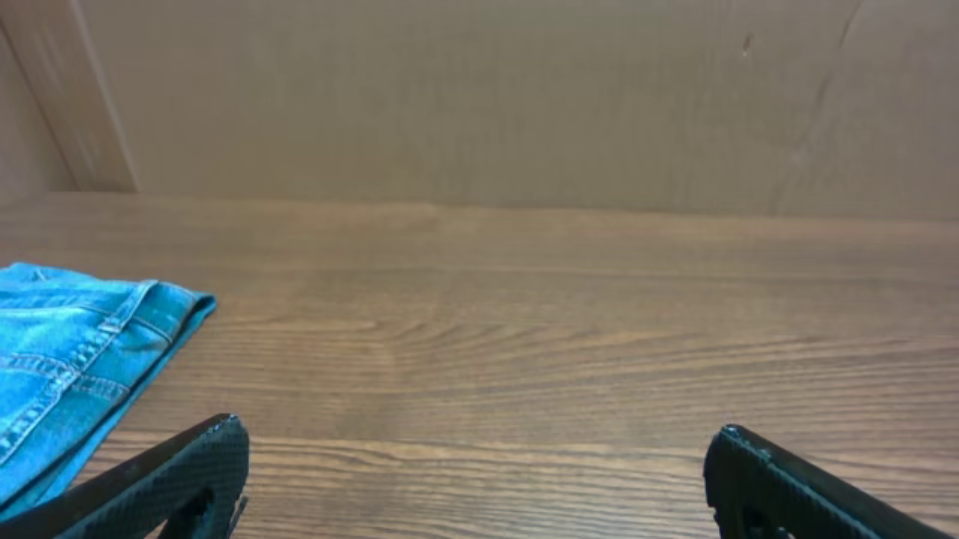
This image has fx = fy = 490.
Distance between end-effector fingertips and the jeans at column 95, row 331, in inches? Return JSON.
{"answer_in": 13.1}
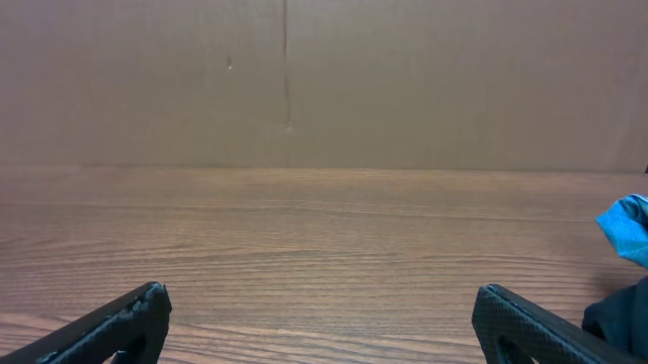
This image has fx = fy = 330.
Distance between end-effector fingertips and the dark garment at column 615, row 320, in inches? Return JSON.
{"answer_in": 10.5}
